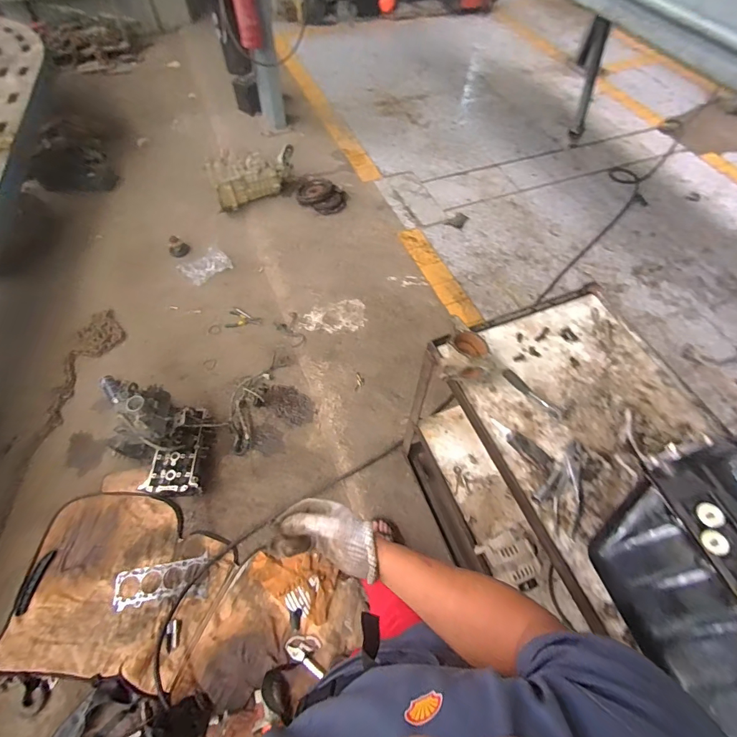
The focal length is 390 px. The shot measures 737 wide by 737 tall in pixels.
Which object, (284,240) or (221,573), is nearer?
(221,573)

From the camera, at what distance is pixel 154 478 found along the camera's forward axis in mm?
1550

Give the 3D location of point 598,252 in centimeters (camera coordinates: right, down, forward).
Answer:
(136.9, -69.6, 232.1)

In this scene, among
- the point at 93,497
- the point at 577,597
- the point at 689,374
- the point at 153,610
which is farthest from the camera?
the point at 689,374

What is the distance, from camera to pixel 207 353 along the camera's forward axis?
2000 millimetres

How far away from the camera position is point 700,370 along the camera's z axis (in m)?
1.864

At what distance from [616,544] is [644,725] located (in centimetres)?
47.6

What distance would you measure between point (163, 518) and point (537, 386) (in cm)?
152.2

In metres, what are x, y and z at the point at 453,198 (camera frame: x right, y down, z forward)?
(0.554, -1.108, 2.532)

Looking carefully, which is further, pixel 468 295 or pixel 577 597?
pixel 468 295

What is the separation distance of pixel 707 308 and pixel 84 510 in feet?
10.676

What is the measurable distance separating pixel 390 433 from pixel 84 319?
5.840 ft

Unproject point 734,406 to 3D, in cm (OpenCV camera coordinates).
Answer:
(171.9, 17.4, 183.1)

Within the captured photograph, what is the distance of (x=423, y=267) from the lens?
2198 mm

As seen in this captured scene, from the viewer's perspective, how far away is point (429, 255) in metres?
2.247

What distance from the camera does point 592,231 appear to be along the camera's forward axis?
7.906 feet

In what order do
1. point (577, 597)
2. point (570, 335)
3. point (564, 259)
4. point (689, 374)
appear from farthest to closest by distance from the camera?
point (564, 259) > point (689, 374) > point (570, 335) > point (577, 597)

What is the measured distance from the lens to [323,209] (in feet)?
7.893

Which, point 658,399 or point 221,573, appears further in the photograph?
point 221,573

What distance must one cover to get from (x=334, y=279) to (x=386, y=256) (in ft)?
1.100

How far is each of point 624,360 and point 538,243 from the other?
5.541ft

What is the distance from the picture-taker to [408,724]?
0.264 meters

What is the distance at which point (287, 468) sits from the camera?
1.693m
